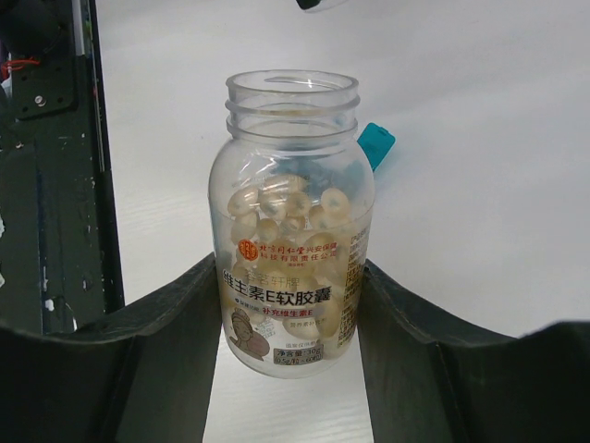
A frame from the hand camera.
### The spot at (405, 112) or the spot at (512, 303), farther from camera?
the spot at (405, 112)

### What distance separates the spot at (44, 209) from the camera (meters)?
0.366 m

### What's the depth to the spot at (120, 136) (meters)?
0.381 m

